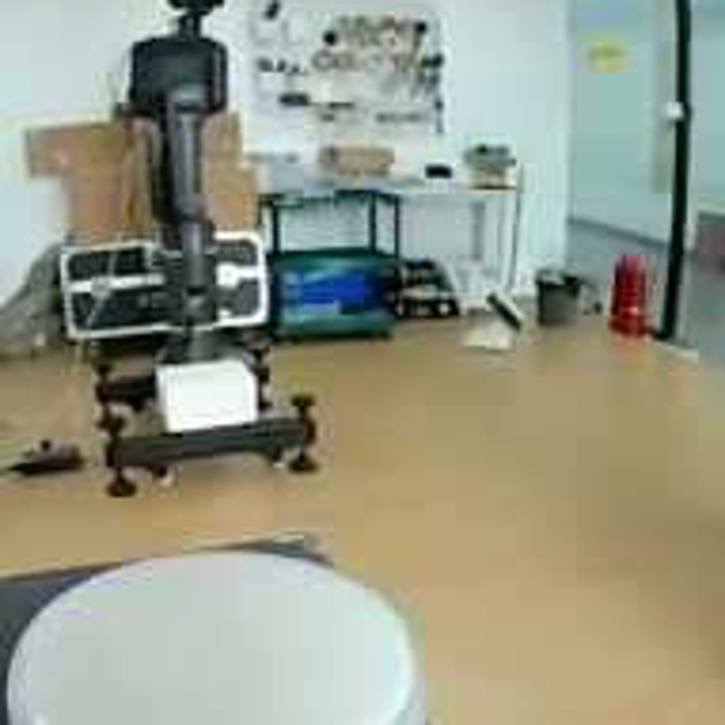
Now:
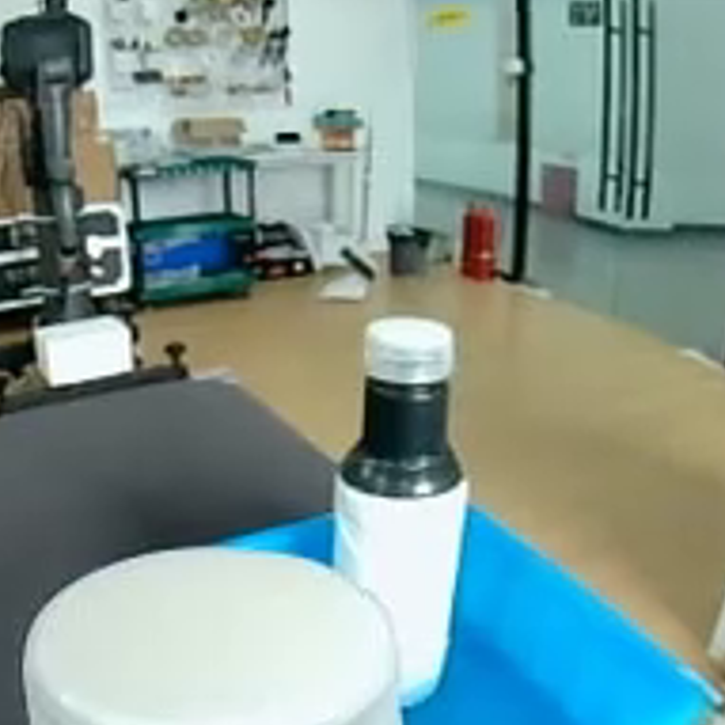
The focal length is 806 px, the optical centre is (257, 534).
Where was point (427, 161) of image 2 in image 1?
[581, 201]
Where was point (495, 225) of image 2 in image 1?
[647, 279]
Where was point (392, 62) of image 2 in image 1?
[548, 97]
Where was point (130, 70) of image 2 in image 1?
[276, 92]
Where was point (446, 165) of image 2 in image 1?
[600, 206]
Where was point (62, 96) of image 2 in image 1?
[194, 126]
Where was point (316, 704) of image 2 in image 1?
moved
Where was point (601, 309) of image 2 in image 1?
out of view
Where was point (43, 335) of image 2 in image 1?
[165, 375]
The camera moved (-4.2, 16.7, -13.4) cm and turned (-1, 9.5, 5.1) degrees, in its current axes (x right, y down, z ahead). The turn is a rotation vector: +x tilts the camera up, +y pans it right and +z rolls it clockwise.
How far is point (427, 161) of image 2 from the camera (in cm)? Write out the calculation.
Match in image 1: (581, 201)
Lens distortion: too large to triangulate
Estimated depth ≈ 484.2 cm
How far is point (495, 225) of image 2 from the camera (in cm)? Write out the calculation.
Match in image 1: (647, 279)
Lens distortion: too large to triangulate
Estimated depth ≈ 437.5 cm
